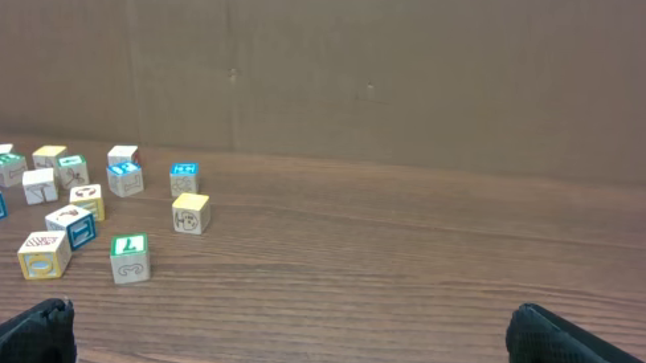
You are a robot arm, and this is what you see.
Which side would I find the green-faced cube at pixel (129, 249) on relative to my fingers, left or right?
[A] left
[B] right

A

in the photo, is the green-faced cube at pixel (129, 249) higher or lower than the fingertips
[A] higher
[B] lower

A

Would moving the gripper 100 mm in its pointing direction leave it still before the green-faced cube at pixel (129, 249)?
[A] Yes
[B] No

A

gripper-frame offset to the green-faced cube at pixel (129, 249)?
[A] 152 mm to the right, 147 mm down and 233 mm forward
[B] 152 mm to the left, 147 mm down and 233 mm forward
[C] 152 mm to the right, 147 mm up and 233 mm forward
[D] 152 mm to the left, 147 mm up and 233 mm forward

B

